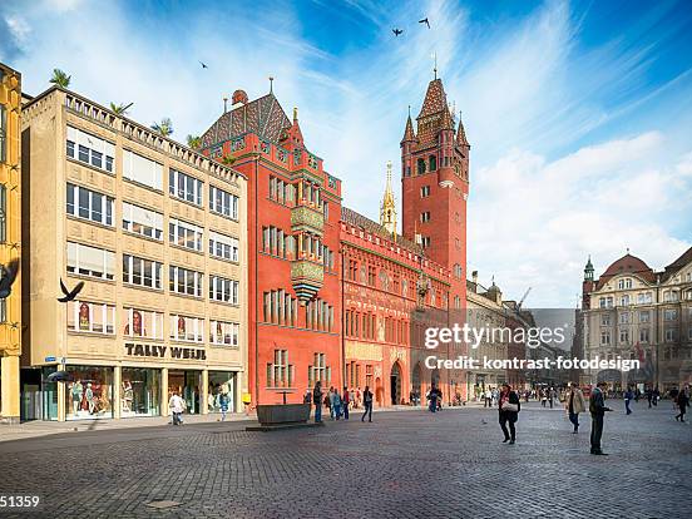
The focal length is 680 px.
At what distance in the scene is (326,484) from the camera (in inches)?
528

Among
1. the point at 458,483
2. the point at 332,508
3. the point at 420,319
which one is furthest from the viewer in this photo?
the point at 420,319

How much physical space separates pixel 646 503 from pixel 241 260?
39.6 metres

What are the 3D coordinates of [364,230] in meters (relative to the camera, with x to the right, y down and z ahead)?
(1.74, -2.82, 64.95)

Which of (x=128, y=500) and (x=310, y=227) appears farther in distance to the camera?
(x=310, y=227)

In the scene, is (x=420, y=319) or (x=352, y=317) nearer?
(x=352, y=317)

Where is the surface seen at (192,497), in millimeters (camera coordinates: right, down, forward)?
(-2701, 4177, 11894)

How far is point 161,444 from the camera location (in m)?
22.3

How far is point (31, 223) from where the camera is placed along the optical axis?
121 feet

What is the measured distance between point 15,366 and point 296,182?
86.4 feet

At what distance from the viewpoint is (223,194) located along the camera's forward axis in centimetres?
4794

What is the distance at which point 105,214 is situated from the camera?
38.2 metres

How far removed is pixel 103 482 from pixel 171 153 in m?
32.4

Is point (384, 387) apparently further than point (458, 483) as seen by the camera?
Yes

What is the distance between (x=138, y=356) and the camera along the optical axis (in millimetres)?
39036

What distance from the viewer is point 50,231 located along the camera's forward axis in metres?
35.4

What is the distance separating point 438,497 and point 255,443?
1188 centimetres

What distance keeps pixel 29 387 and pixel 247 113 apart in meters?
30.9

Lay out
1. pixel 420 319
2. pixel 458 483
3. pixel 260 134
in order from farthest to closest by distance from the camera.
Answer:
pixel 420 319
pixel 260 134
pixel 458 483

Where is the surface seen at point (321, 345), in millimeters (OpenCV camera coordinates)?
(-2041, 7152, 56424)

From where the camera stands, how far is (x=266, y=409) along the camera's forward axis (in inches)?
1126

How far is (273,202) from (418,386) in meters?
33.1

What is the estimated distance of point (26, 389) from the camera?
121 feet
